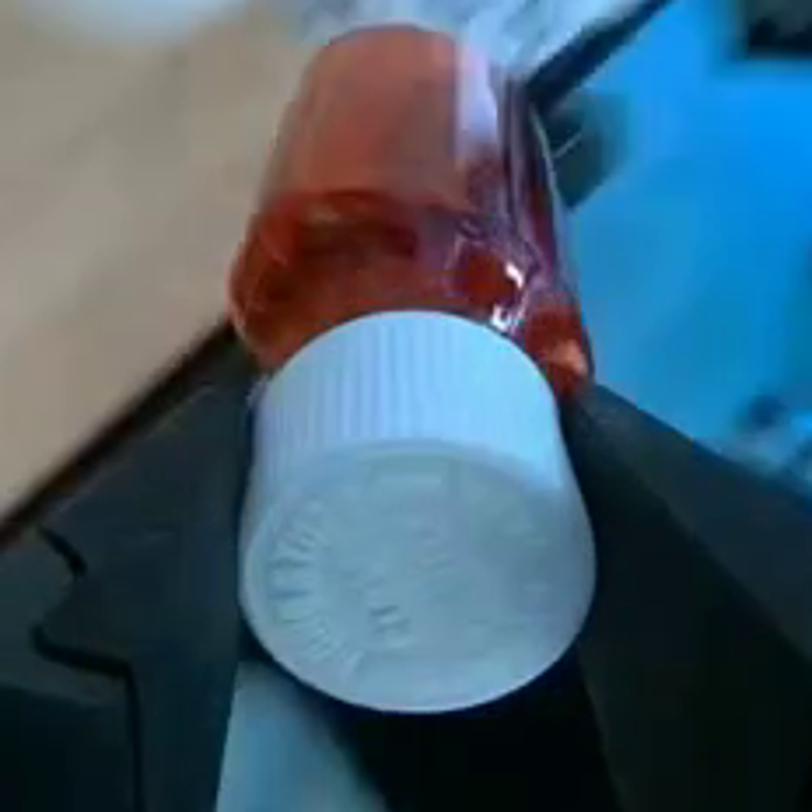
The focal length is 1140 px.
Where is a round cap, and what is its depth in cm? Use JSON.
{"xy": [421, 544], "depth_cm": 9.2}
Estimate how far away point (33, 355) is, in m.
0.369
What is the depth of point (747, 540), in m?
0.071
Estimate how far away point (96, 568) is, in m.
0.069
